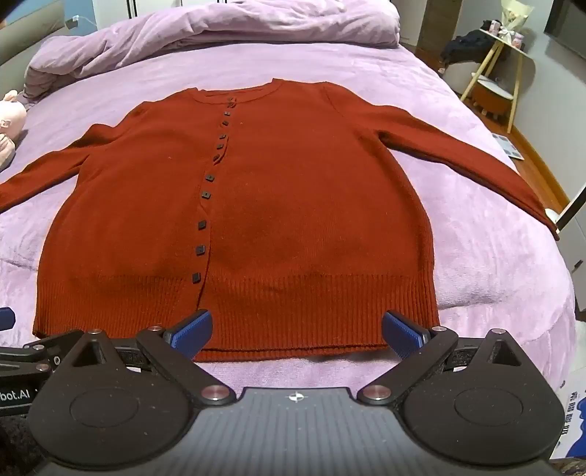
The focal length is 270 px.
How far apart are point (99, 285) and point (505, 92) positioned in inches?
97.49

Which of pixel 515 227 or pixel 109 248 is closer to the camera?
pixel 109 248

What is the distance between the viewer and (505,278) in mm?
255

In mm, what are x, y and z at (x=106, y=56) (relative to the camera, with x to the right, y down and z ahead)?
(-726, -736, 654)

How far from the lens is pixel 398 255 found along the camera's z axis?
0.859ft

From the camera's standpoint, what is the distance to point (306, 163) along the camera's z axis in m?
0.34

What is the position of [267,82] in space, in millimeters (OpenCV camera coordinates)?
(-62, -361, 512)

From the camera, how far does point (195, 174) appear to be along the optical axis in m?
0.33

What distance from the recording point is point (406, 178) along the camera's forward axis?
304 millimetres

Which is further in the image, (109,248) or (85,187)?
(85,187)

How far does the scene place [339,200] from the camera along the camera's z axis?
0.30 metres

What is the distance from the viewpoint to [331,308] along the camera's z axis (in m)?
0.24

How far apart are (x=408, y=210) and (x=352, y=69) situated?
50.7cm

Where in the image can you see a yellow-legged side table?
(516, 88)

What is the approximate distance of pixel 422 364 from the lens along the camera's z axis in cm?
6.5

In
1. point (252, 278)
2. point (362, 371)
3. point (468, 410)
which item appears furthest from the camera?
point (252, 278)

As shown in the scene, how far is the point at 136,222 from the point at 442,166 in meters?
0.42

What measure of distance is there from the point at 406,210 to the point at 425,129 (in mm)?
234
